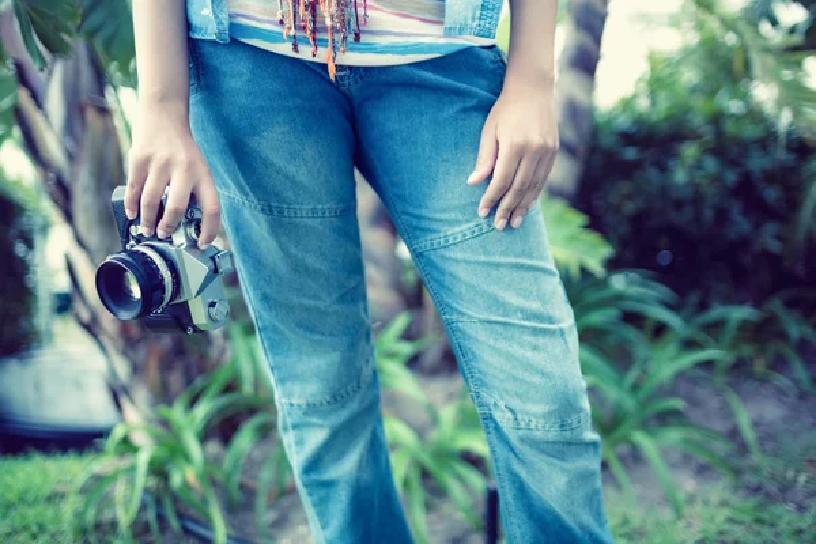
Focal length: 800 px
**Quick check: width of the vintage film camera? Use m.**
0.133

**Tell me the width of the camera lens in the real world. Use m.**
0.057

**What distance is the vintage film camera from the camera at? Use m.**
0.681

